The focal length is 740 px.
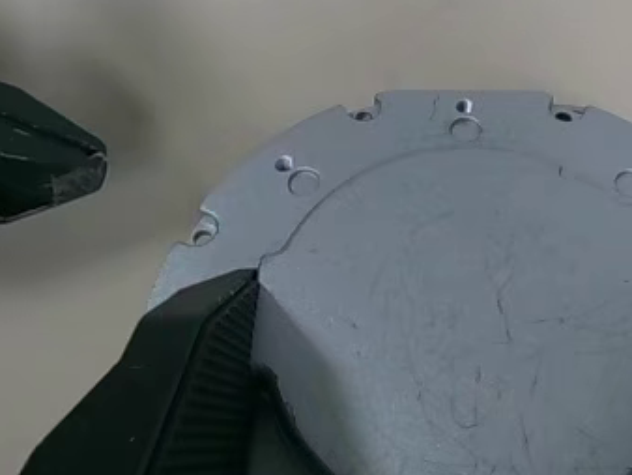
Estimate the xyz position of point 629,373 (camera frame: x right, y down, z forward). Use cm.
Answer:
(3.8, 1.6, 8.6)

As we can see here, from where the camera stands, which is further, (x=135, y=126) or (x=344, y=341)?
(x=135, y=126)

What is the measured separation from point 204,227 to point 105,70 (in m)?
0.083

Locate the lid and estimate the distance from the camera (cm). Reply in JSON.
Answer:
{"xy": [477, 324], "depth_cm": 9.1}

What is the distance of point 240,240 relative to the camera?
0.104 meters

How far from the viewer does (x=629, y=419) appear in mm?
84

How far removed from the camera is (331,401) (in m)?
0.089

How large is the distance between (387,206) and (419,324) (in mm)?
17

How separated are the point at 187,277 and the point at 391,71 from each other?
83 mm

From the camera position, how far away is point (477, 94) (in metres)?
0.110

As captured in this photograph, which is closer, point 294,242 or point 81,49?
point 294,242

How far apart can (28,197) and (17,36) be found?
9.2 cm

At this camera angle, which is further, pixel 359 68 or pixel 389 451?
pixel 359 68

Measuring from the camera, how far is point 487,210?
9.8 centimetres

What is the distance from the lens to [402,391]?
88mm

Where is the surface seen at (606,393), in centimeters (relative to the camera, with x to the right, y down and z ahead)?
(3.5, 1.9, 8.5)

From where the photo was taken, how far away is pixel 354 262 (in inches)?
3.82

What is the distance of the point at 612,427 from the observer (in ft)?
0.274
